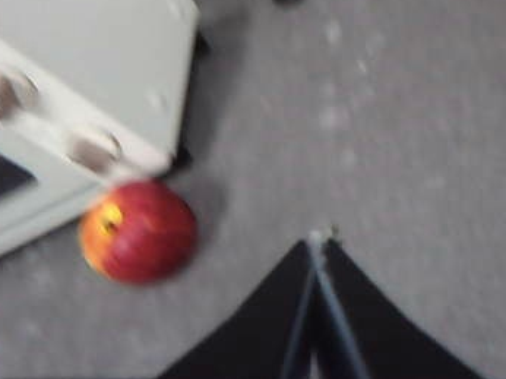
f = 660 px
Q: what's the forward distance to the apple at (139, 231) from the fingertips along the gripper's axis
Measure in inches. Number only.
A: 10.5
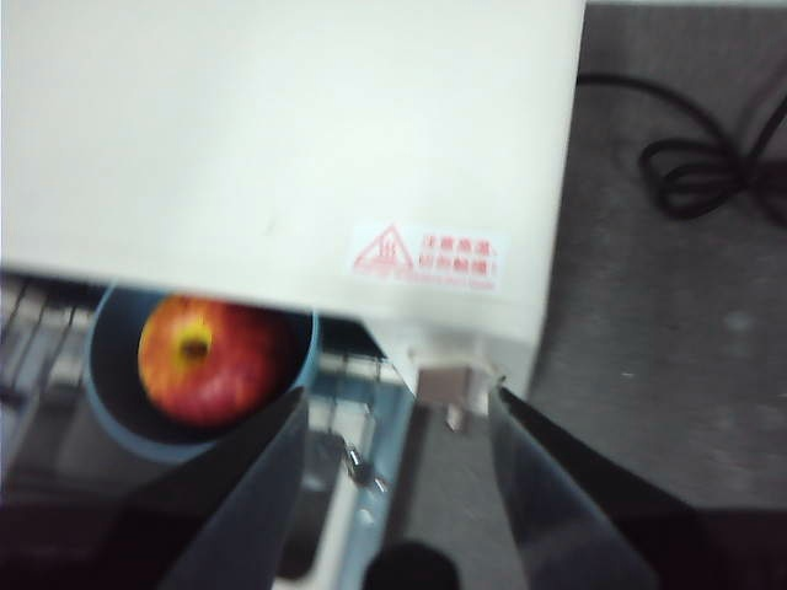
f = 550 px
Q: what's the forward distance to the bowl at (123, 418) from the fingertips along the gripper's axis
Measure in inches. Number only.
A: 4.2
